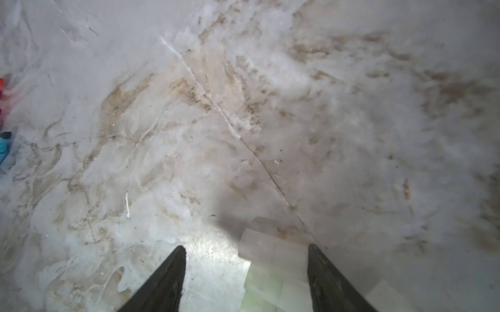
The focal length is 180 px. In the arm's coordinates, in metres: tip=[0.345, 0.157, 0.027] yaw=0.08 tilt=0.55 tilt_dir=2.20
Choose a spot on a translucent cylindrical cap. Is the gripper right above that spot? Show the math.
Translucent cylindrical cap: at (273, 251)
Going straight down, the gripper lands at: (253, 244)
Offset right in the picture ≈ 0.012 m
Offset up in the picture ≈ -0.003 m
Picture right, in the arm's axes = (cos(yaw), sin(yaw)) = (cos(0.08), sin(0.08)) = (0.997, 0.080)
Picture up, in the arm's axes = (-sin(yaw), cos(yaw)) = (-0.080, 0.997)
Move = offset right × picture right + offset up × picture up = 0.012 × (0.997, 0.080) + (-0.003) × (-0.080, 0.997) = (0.012, -0.002) m
New position = tip + move = (0.345, 0.157) + (0.012, -0.002) = (0.357, 0.155) m
Distance to move = √(0.012² + (-0.002)²) = 0.012 m
Lined up (within 0.02 m)? 0.012 < 0.02, so yes
